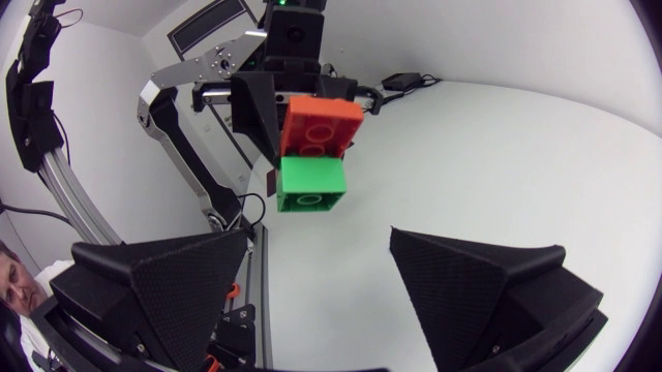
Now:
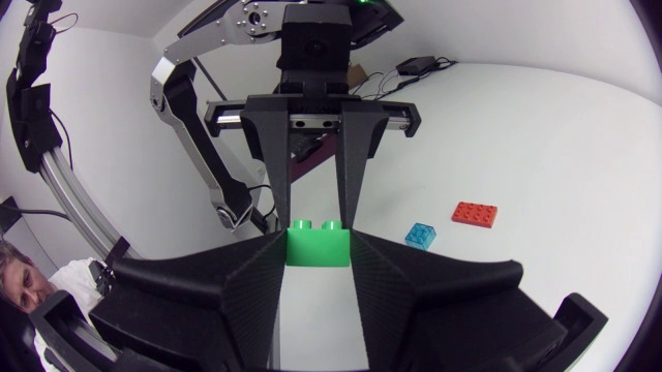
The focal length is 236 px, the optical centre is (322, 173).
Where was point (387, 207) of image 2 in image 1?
[372, 217]
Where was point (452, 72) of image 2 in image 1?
[437, 90]
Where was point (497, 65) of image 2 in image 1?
[480, 83]
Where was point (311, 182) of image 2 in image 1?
hidden
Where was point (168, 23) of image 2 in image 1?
[158, 23]
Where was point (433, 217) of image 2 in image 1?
[416, 227]
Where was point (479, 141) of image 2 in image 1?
[460, 156]
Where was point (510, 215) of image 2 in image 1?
[487, 225]
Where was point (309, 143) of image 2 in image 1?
hidden
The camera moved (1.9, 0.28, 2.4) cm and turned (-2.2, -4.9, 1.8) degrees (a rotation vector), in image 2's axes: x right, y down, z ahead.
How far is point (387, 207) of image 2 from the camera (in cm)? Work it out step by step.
Match in image 1: (372, 217)
Lens distortion: small
Corrected for the turn = (372, 217) rotated by (2.2, 4.9, -1.8) degrees = (394, 207)
Shift in x = 394 − 387 = 7 px, too small to triangulate
Depth ≈ 41.4 cm
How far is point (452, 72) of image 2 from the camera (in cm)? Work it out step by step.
Match in image 1: (437, 90)
Lens distortion: too large to triangulate
Depth ≈ 75.8 cm
